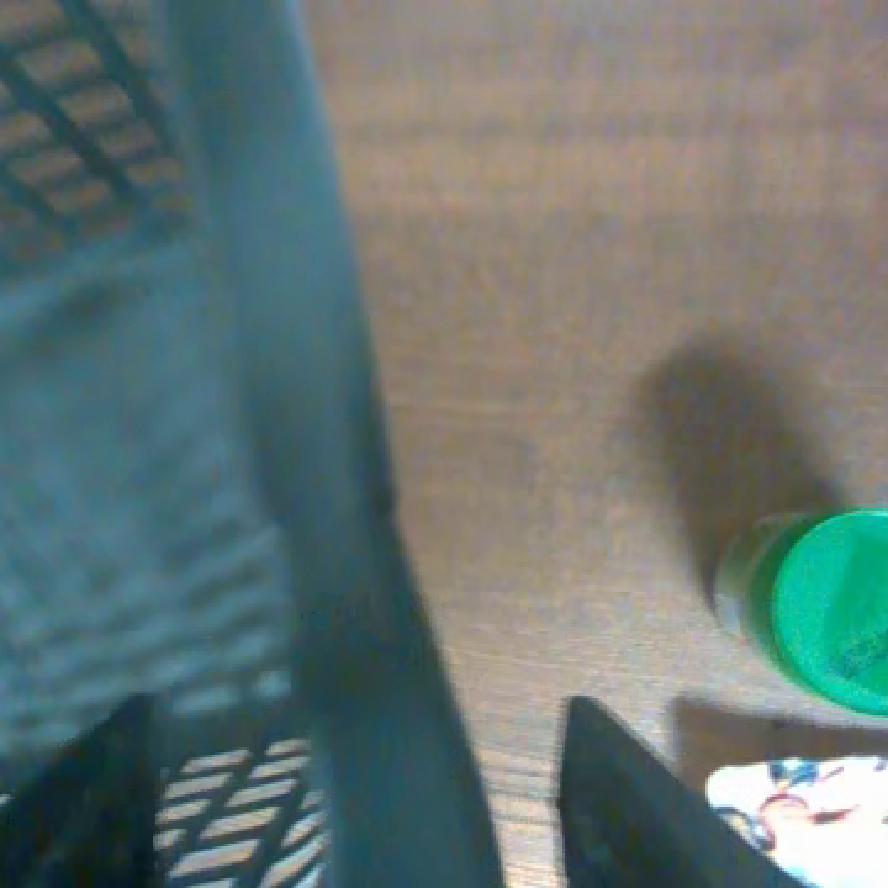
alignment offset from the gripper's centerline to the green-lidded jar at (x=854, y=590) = right: 15.5 centimetres / down: 7.7 centimetres
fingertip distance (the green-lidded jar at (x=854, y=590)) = 22.2 centimetres
